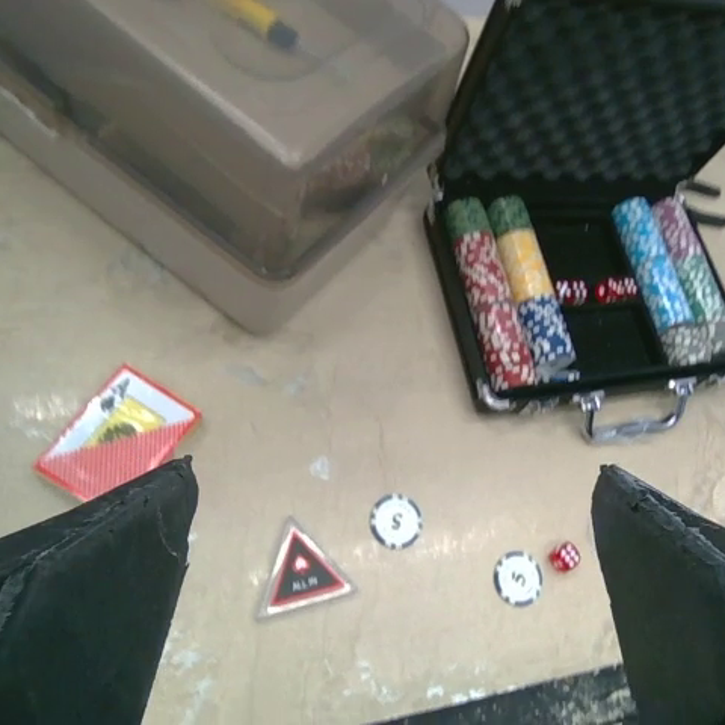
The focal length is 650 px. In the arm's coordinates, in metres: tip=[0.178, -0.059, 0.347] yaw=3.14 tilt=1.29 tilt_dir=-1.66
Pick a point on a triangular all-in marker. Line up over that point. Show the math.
Triangular all-in marker: pixel (305, 580)
Spot straight below the gripper: (268, 602)
Error right in the image ≈ 0.024 m
Error up in the image ≈ 0.015 m
Image right, in the arm's axes = (cos(yaw), sin(yaw)) = (cos(3.14), sin(3.14)) = (-1.000, 0.002)
Image up, in the arm's axes = (-sin(yaw), cos(yaw)) = (-0.002, -1.000)
Move = error right × image right + error up × image up = 0.024 × (-1.000, 0.002) + 0.015 × (-0.002, -1.000) = (-0.024, -0.015) m
Target = tip + move = (0.178, -0.059) + (-0.024, -0.015) = (0.154, -0.074) m
Length of the move = √((-0.024)² + (-0.015)²) = 0.028 m
Already lined up (within 0.02 m)? 0.028 ≥ 0.02, so no
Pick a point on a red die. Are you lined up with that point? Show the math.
Red die: pixel (564, 558)
Spot straight below the gripper: (268, 602)
Error right in the image ≈ 0.224 m
Error up in the image ≈ 0.038 m
Image right, in the arm's axes = (cos(yaw), sin(yaw)) = (cos(3.14), sin(3.14)) = (-1.000, 0.002)
Image up, in the arm's axes = (-sin(yaw), cos(yaw)) = (-0.002, -1.000)
Move = error right × image right + error up × image up = 0.224 × (-1.000, 0.002) + 0.038 × (-0.002, -1.000) = (-0.224, -0.038) m
Target = tip + move = (0.178, -0.059) + (-0.224, -0.038) = (-0.046, -0.097) m
Length of the move = √((-0.224)² + (-0.038)²) = 0.227 m
Lined up (within 0.02 m)? 0.227 ≥ 0.02, so no
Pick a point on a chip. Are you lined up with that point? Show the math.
Chip: pixel (394, 512)
Spot straight below the gripper: (268, 602)
Error right in the image ≈ 0.089 m
Error up in the image ≈ 0.068 m
Image right, in the arm's axes = (cos(yaw), sin(yaw)) = (cos(3.14), sin(3.14)) = (-1.000, 0.002)
Image up, in the arm's axes = (-sin(yaw), cos(yaw)) = (-0.002, -1.000)
Move = error right × image right + error up × image up = 0.089 × (-1.000, 0.002) + 0.068 × (-0.002, -1.000) = (-0.089, -0.068) m
Target = tip + move = (0.178, -0.059) + (-0.089, -0.068) = (0.089, -0.127) m
Length of the move = √((-0.089)² + (-0.068)²) = 0.112 m
Lined up (within 0.02 m)? 0.112 ≥ 0.02, so no
